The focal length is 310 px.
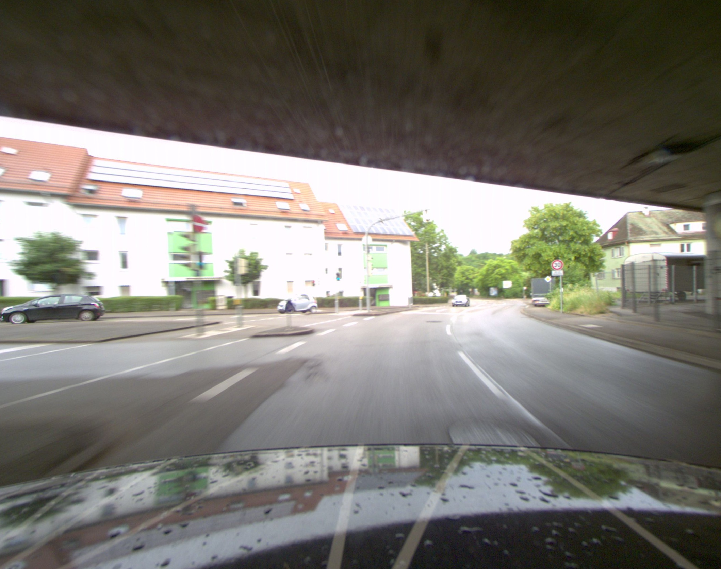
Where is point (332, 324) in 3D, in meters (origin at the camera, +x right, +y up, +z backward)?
(-1.36, -1.90, -14.75)

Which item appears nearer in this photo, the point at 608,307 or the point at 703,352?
the point at 703,352

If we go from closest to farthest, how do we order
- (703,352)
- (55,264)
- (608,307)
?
(703,352)
(608,307)
(55,264)

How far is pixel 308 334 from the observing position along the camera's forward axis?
1047cm

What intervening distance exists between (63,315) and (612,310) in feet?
90.4

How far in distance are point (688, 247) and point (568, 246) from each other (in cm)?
1674

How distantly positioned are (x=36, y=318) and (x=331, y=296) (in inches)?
949

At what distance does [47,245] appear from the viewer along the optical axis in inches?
776

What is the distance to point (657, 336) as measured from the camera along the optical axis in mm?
8773

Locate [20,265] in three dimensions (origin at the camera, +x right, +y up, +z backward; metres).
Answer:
(-21.29, 1.16, -19.45)

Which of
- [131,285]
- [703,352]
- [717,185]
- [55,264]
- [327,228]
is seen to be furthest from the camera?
[327,228]

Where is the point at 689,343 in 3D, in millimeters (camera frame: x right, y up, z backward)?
(8205, -1473, -7691)

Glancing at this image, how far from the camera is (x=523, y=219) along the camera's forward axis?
142 feet

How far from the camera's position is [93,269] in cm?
2367

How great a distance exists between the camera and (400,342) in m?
9.35

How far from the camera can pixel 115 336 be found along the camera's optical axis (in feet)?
33.9

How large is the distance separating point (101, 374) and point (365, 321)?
11.3 m

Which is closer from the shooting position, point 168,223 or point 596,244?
point 168,223

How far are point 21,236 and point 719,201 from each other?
3791cm

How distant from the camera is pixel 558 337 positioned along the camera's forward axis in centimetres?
1040

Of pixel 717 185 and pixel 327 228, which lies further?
pixel 327 228

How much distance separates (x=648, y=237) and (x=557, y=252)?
12.2 metres

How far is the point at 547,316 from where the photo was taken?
17267 millimetres
